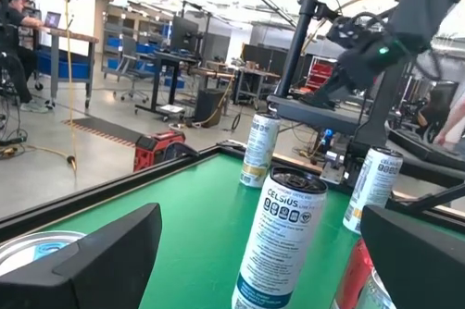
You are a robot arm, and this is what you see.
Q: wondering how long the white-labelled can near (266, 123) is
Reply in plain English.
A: Maybe 154 millimeters.
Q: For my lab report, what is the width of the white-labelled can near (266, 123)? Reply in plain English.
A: Close to 53 millimeters.
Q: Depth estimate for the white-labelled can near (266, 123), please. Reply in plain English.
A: The camera is 587 millimeters from the white-labelled can near (266, 123).
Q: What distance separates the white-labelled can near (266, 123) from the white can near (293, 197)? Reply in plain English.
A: Approximately 361 millimeters.
